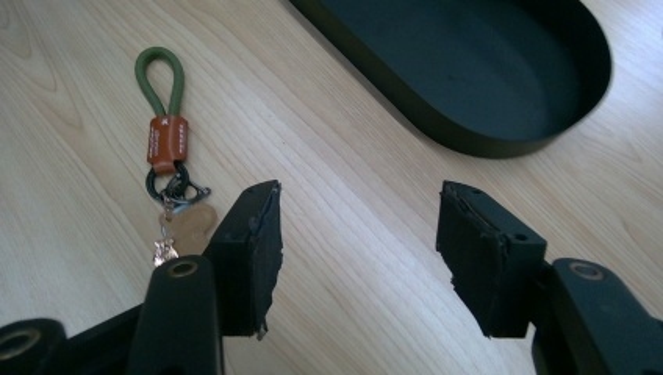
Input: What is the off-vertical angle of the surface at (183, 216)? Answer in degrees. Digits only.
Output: 85
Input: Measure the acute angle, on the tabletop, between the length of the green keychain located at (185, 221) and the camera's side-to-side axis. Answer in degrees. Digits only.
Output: 75
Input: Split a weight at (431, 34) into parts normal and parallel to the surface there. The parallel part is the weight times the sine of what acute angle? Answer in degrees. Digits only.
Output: 1
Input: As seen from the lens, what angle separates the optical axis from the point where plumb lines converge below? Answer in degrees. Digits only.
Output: 19
